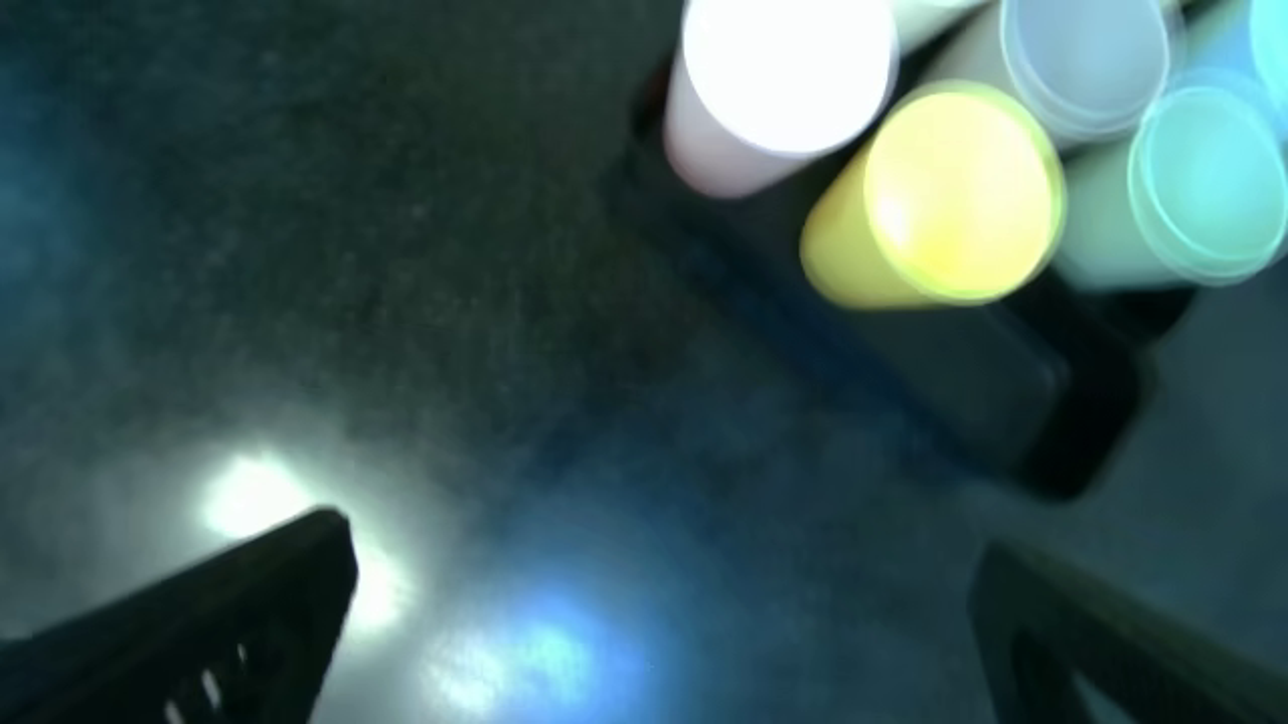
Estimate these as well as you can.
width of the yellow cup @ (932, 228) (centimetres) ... 7.4
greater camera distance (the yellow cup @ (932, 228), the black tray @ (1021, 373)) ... black tray
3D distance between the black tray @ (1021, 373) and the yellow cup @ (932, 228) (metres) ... 0.124
